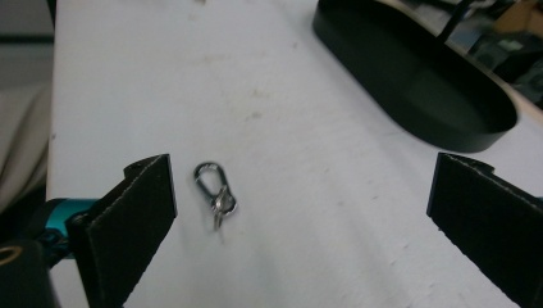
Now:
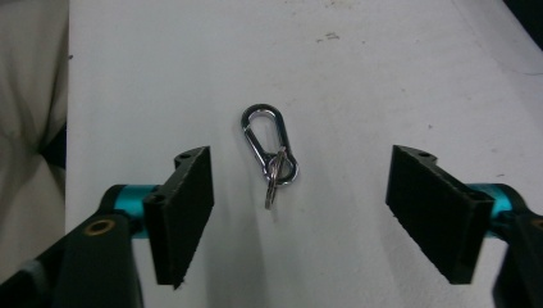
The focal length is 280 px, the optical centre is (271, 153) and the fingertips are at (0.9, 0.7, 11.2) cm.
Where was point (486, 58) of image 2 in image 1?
[358, 125]
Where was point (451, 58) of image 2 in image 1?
[336, 126]
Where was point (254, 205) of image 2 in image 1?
[204, 235]
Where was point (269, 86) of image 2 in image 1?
[212, 150]
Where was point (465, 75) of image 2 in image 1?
[346, 136]
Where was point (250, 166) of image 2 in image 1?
[201, 206]
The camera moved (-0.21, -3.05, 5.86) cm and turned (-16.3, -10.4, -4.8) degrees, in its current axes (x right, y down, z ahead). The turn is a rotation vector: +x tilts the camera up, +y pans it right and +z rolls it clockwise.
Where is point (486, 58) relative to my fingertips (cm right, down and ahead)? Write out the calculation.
In image 1: (358, 125)
Lens distortion: small
Without the rotation = (358, 125) rotated by (16.3, 10.4, 4.8) degrees = (433, 45)
Disparity in x = 433 − 486 = -53 px
Pixels from centre = 433 − 271 = 162 px
Depth = (focal length × move right − pixels from centre × move ahead) / disparity = (280 × (-0.21) − 162 × 5.86) / (-53) = (-58.8 − 949.32) / (-53) = -1008.12 / (-53) = 19.0 cm
Right of the camera ≈ 14.8 cm
Down from the camera ≈ -6.6 cm
From the fingertips = (right, down, depth) − fingertips = (14.8, -6.6, 19.0) − (0.9, 0.7, 11.2) = (13.9, -7.3, 7.8) cm
Between the fingers? no
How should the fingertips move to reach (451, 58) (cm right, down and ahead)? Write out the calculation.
In image 1: (336, 126)
Lens distortion: small
Without the rotation = (336, 126) rotated by (16.3, 10.4, 4.8) degrees = (406, 45)
Disparity in x = 406 − 451 = -45 px
Pixels from centre = 406 − 271 = 135 px
Depth = (focal length × move right − pixels from centre × move ahead) / disparity = (280 × (-0.21) − 135 × 5.86) / (-45) = (-58.8 − 791.1) / (-45) = -849.9 / (-45) = 18.9 cm
Right of the camera ≈ 12.3 cm
Down from the camera ≈ -6.5 cm
From the fingertips = (right, down, depth) − fingertips = (12.3, -6.5, 18.9) − (0.9, 0.7, 11.2) = (11.4, -7.2, 7.7) cm
Between the fingers? no
